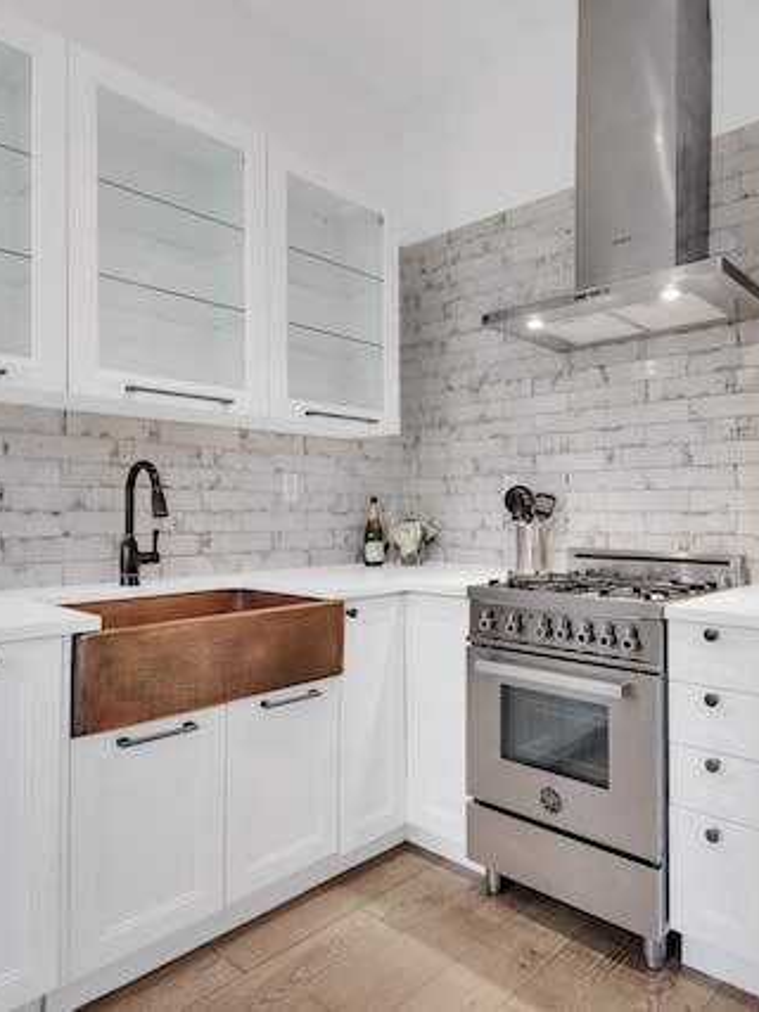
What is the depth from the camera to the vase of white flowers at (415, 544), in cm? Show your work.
Edges: (388, 539), (436, 539)
Actual span across the line of sight ≈ 20.5 cm
Span in the image = 436 − 388 = 48 px
Focal length ≈ 700 px
Distance = focal length × actual span ÷ span in the image = 700 × 20.5 ÷ 48 = 299.0 cm
